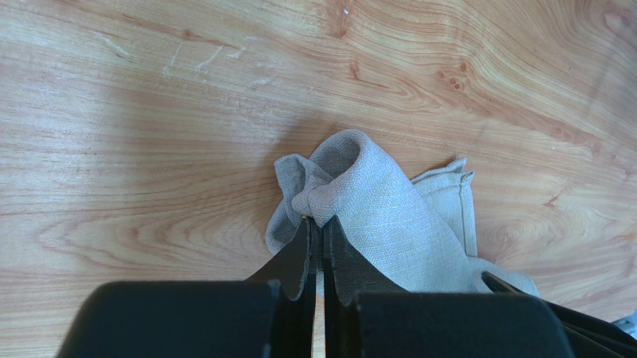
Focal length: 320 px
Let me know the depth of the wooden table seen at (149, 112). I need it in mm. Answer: 121
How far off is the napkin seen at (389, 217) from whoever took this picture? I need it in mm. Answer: 167
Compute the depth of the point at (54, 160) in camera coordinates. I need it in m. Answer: 0.112
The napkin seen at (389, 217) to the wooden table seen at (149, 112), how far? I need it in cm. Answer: 11.8
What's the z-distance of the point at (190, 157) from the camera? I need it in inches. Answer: 5.3
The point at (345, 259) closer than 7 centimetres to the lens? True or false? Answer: false
